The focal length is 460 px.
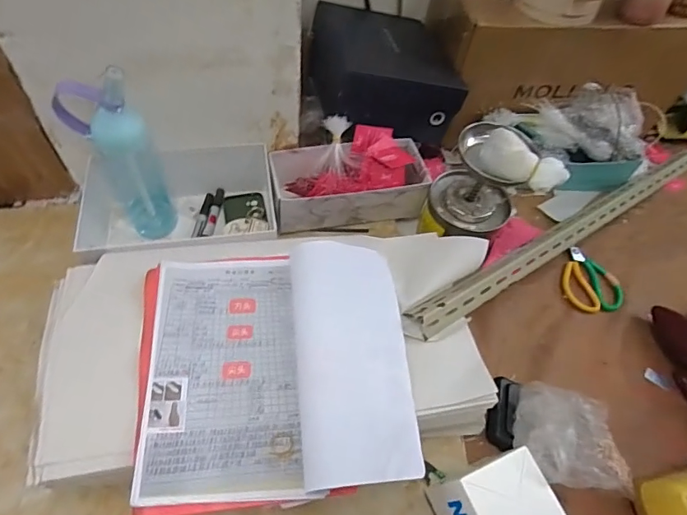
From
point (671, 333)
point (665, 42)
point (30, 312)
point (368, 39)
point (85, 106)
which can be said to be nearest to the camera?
point (85, 106)

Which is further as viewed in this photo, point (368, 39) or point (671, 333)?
point (368, 39)

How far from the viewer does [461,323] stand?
2.123 ft

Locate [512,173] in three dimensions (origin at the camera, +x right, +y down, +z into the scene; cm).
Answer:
(24.0, -12.1, 67.3)

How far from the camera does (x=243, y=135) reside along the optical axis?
0.781 m

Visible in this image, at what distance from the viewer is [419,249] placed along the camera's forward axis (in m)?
0.686

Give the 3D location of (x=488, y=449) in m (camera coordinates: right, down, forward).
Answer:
(0.208, 0.278, 0.678)

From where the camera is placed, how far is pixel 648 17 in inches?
35.24

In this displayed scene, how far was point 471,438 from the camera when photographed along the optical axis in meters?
0.691

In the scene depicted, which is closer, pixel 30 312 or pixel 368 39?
pixel 30 312

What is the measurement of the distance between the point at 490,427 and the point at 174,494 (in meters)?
0.451

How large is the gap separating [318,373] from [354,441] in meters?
0.085

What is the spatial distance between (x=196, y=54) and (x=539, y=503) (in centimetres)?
73.7

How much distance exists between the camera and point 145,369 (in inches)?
21.73

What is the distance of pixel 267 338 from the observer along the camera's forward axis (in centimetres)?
59.2

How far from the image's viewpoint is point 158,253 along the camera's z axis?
0.676m

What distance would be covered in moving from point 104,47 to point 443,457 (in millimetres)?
746

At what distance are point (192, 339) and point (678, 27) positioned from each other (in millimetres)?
1098

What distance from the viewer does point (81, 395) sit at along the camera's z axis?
0.544 meters

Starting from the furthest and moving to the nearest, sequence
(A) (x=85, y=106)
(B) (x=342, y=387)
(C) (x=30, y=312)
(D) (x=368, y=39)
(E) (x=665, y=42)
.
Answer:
(E) (x=665, y=42)
(D) (x=368, y=39)
(C) (x=30, y=312)
(A) (x=85, y=106)
(B) (x=342, y=387)

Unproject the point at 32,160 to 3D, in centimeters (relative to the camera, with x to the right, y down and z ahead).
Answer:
(-59.3, -18.6, 83.3)

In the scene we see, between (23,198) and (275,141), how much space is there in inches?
20.67

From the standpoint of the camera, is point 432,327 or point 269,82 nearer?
point 432,327
